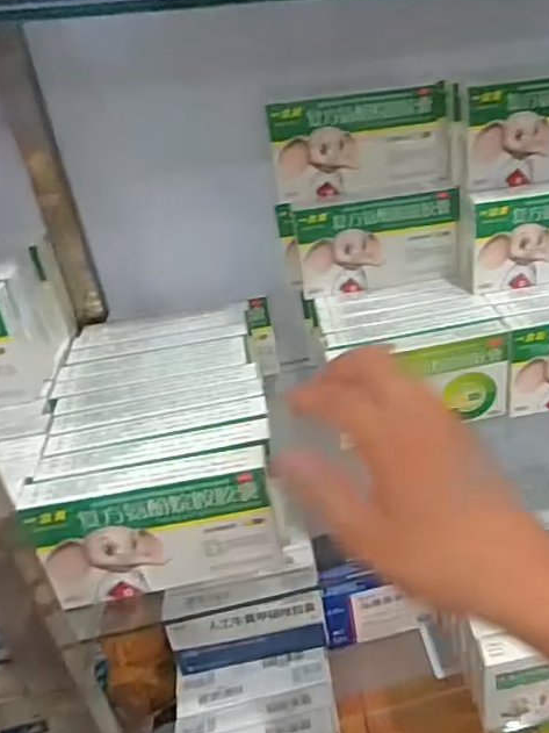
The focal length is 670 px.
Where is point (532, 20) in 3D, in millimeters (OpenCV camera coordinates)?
(203, -273, 495)

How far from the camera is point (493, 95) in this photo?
1.501 ft

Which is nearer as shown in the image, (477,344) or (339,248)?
(477,344)

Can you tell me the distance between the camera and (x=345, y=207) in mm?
517

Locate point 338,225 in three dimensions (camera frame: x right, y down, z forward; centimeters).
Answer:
(5.2, -11.0, 51.8)

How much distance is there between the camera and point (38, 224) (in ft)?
1.760

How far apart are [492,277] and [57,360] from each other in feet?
1.079

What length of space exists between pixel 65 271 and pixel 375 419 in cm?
33.2

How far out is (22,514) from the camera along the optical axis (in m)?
0.378

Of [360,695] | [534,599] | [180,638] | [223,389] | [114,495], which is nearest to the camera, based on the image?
[534,599]

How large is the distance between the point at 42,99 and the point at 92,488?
0.941 ft

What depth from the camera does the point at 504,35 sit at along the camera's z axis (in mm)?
503

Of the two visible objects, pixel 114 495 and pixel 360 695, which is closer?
pixel 114 495

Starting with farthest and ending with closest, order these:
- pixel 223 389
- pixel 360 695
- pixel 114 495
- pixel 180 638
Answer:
pixel 360 695, pixel 180 638, pixel 223 389, pixel 114 495

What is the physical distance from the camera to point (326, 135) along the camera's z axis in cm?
50.0

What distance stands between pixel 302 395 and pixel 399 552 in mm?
93

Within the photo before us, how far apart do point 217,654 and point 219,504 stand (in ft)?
0.958

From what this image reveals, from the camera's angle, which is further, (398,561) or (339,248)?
(339,248)

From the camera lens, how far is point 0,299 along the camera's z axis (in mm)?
446

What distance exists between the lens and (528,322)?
45.6 centimetres

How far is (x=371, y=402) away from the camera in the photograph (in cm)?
32.6

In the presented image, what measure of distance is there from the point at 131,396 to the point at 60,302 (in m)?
0.136

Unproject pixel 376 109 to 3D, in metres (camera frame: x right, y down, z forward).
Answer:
(0.078, -0.192, 0.491)
